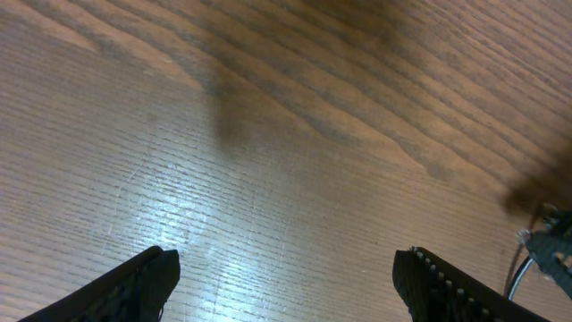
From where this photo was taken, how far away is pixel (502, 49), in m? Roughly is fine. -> 0.20m
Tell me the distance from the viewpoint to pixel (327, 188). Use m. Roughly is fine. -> 0.20m
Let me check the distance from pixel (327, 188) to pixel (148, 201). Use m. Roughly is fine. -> 0.12m
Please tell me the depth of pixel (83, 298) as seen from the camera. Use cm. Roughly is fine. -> 6cm
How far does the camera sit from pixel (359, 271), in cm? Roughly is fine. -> 21cm
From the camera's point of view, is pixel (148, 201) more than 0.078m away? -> yes
